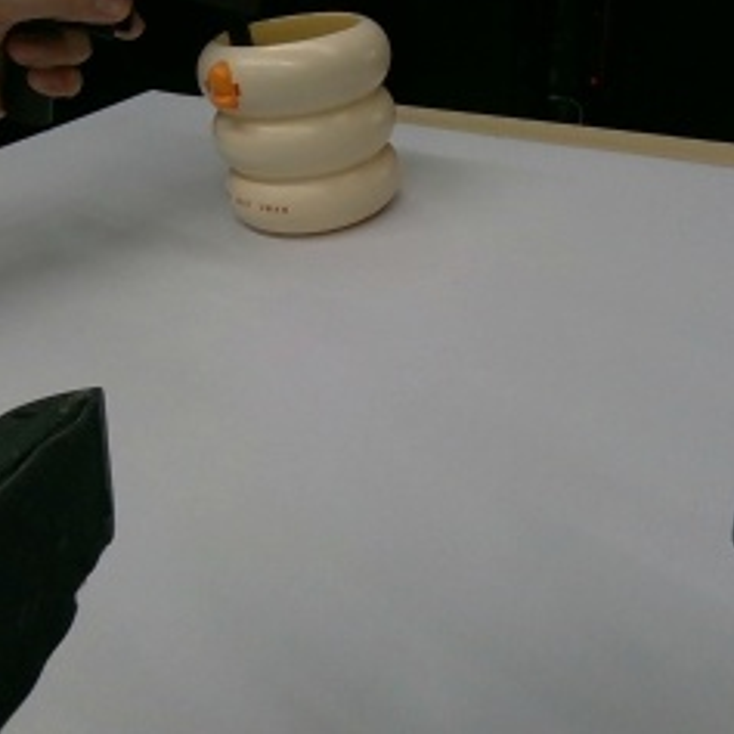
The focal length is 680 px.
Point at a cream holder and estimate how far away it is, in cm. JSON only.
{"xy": [295, 91], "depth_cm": 32.6}
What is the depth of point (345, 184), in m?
0.362
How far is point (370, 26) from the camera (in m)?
0.343
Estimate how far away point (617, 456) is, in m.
0.219
